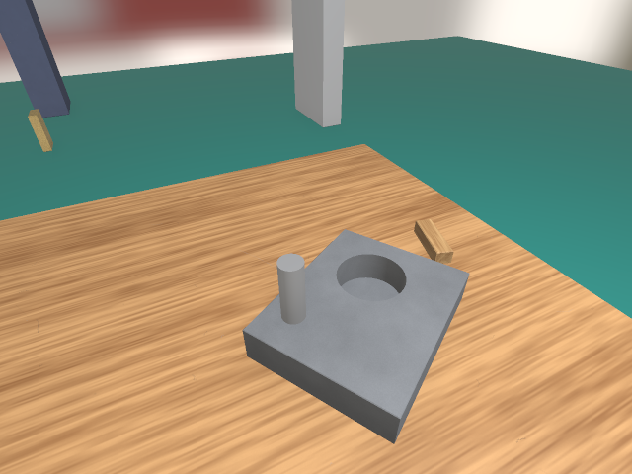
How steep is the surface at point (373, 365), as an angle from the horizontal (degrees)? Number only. 0
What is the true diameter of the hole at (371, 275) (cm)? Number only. 5
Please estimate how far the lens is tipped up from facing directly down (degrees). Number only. 54
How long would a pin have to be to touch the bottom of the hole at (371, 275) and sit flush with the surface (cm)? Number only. 3
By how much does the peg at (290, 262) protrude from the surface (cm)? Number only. 5
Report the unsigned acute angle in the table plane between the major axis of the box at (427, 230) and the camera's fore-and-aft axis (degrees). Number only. 8
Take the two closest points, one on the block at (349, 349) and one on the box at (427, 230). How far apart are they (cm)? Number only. 3
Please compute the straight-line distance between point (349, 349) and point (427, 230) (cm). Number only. 17
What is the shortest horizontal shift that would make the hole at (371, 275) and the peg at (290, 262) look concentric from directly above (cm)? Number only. 7
